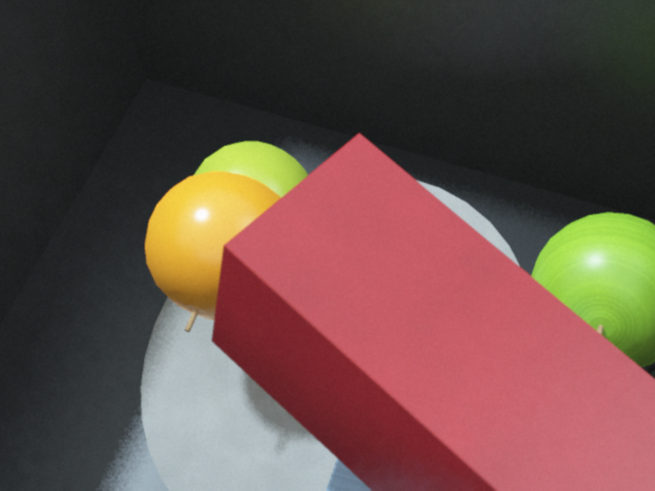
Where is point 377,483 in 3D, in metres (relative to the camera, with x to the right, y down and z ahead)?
(0.017, 0.079, 0.336)

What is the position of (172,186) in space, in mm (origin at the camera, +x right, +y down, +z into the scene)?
(-91, -34, 598)

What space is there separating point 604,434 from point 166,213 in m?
0.216

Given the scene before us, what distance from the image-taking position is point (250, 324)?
1.073 ft

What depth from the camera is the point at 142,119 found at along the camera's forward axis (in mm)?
624

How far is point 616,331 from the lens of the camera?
0.443 metres

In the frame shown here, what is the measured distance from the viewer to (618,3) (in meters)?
0.439

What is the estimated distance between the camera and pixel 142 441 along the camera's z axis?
522 mm

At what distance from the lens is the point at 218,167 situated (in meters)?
0.494

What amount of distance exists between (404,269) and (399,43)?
23.7 cm

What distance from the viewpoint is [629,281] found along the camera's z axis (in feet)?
1.435

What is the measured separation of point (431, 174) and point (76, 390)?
0.230 meters

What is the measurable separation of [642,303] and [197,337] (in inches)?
8.86

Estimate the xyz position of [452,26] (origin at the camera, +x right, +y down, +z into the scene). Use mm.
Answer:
(61, -106, 492)

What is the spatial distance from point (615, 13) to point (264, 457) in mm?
261

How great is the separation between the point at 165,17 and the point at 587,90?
23.9 cm

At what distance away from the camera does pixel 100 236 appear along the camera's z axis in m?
0.585

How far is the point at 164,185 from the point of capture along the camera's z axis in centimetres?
59.9
